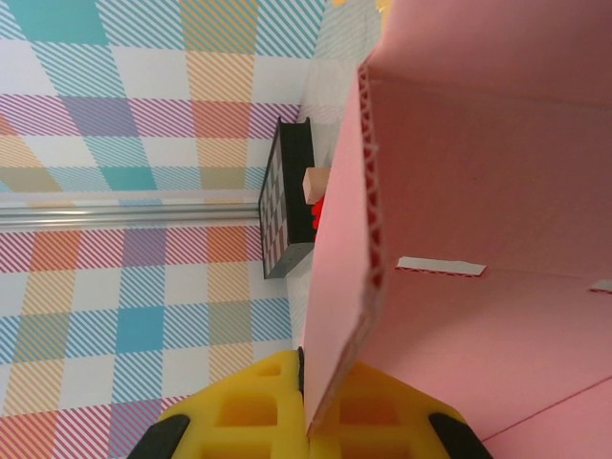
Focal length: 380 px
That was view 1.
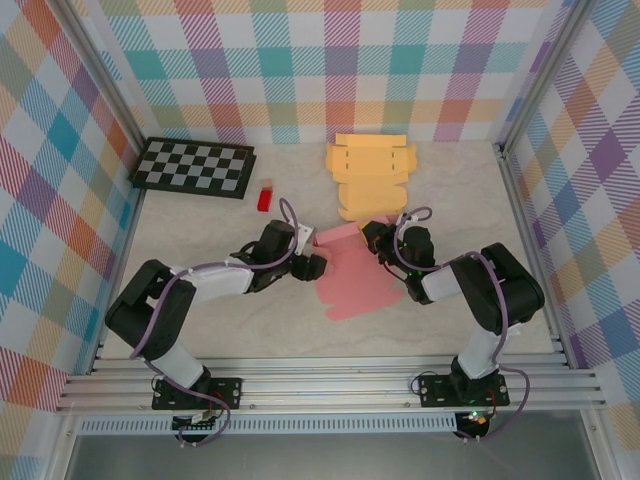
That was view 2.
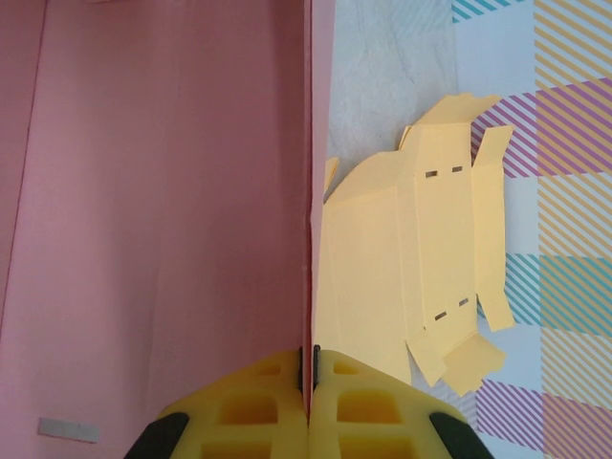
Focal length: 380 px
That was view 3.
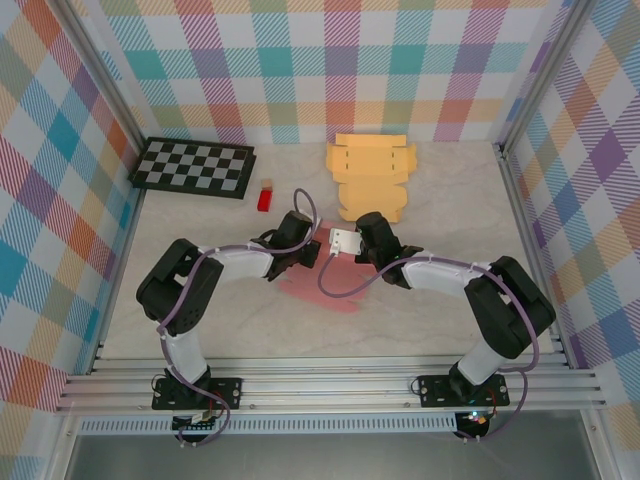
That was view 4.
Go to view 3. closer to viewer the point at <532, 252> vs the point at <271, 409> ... the point at <271, 409>
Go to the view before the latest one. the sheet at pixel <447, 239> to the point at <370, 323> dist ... 0.147 meters
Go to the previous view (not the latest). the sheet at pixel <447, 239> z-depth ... 0.381 meters
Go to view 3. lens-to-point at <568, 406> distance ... 0.438 meters
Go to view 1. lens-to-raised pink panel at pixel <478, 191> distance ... 0.089 meters
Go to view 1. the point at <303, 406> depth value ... 0.064 meters
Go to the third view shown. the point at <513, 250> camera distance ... 0.433 meters
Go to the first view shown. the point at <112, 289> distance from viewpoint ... 0.754 meters
